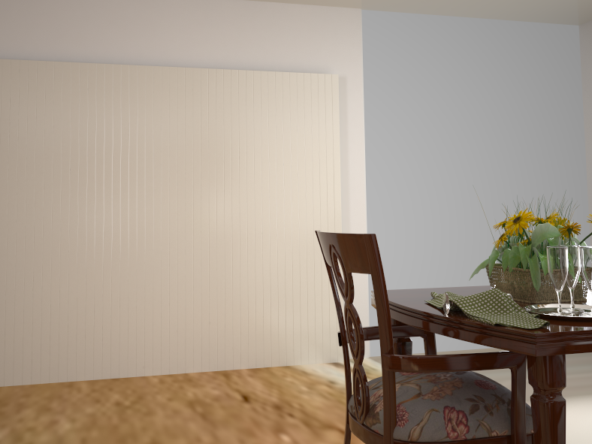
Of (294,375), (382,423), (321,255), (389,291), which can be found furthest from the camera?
(321,255)

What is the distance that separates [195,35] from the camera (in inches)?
170

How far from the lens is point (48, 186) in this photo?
3.98m

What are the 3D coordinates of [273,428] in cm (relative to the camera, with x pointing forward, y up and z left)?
(318, -95, 11)

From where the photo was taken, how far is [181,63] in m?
4.29

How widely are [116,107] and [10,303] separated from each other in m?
1.34

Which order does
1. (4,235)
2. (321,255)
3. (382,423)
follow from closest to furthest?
(382,423) → (4,235) → (321,255)

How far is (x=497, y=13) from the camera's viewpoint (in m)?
4.87

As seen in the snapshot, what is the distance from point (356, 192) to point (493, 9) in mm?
1682

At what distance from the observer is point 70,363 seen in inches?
159

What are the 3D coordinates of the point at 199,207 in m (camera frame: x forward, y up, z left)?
(4.26, 0.09, 0.62)

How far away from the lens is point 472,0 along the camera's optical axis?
4.55 meters

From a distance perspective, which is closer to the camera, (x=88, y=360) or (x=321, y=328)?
(x=88, y=360)

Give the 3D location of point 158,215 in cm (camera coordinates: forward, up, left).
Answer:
(418, 4, 87)

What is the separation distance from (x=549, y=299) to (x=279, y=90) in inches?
118

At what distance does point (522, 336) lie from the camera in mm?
1311

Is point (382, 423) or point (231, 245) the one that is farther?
point (231, 245)

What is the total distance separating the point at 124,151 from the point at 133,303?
3.12ft

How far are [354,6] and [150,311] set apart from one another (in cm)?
251

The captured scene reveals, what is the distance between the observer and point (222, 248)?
4.31 metres

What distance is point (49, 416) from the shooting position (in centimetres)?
335

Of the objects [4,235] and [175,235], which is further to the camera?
[175,235]

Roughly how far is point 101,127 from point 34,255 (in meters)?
0.88
